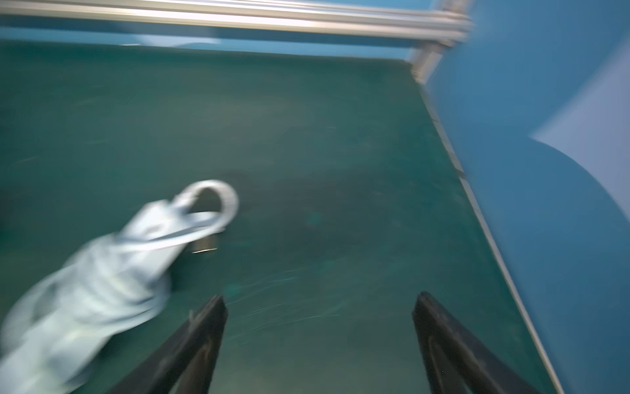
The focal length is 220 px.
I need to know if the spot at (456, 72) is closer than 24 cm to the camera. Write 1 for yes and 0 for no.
0
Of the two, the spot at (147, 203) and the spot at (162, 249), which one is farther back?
the spot at (147, 203)
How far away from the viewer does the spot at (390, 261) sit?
27.3 cm
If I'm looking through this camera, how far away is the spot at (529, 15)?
27.0 cm
